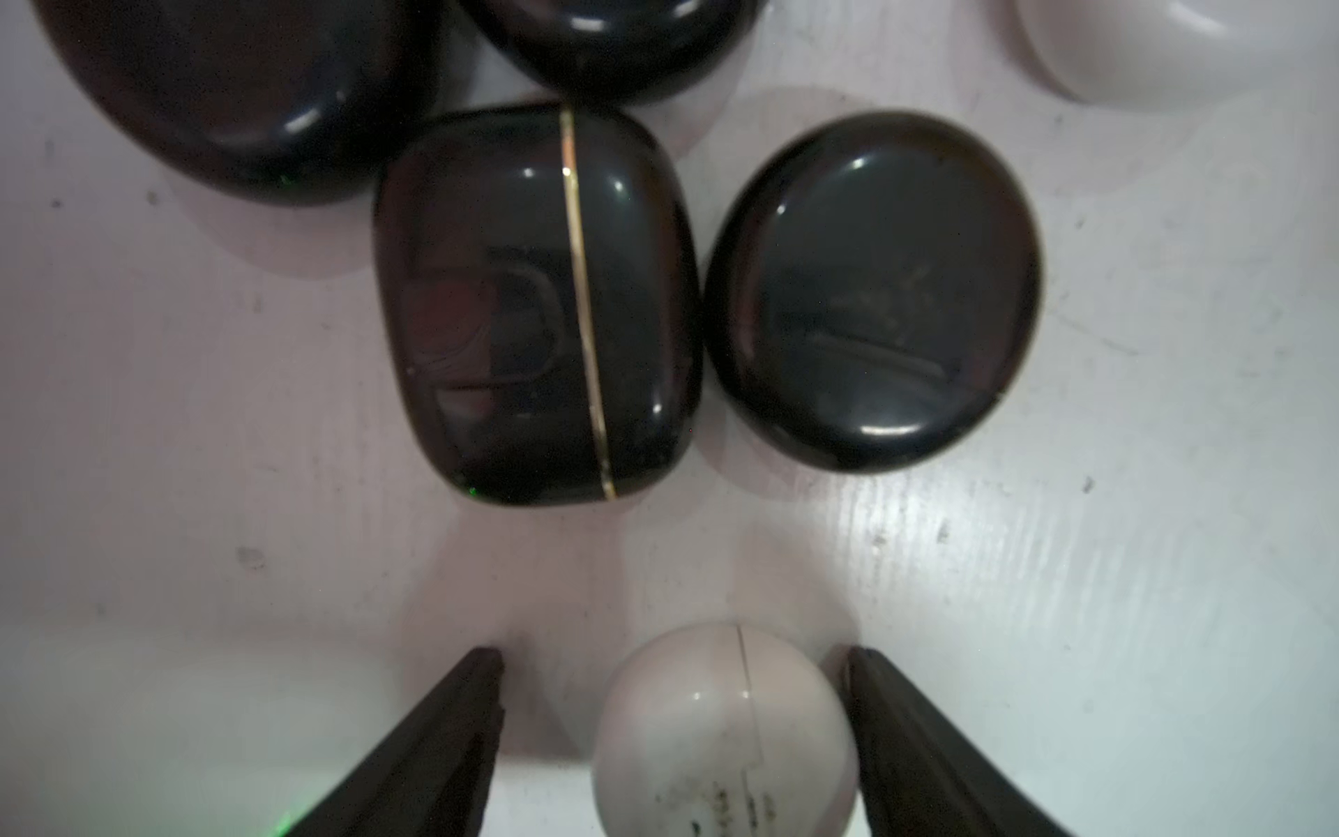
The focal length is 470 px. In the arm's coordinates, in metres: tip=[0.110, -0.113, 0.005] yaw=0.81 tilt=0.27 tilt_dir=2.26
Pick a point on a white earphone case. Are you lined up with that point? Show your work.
White earphone case: at (723, 723)
Spot straight below the gripper: (672, 676)
Offset right in the image ≈ 0.007 m
Offset up in the image ≈ 0.005 m, after correcting for the viewing angle (in raw pixels, the point is below the landing spot)
Image right, in the arm's axes = (cos(yaw), sin(yaw)) = (cos(0.81), sin(0.81)) = (0.689, 0.724)
Image up, in the arm's axes = (-sin(yaw), cos(yaw)) = (-0.724, 0.689)
Move = offset right × image right + offset up × image up = 0.007 × (0.689, 0.724) + 0.005 × (-0.724, 0.689) = (0.001, 0.009) m
Target = tip + move = (0.110, -0.113) + (0.001, 0.009) = (0.111, -0.104) m
Distance to move = √(0.001² + 0.009²) = 0.009 m
Lined up (within 0.02 m)? 0.009 < 0.02, so yes
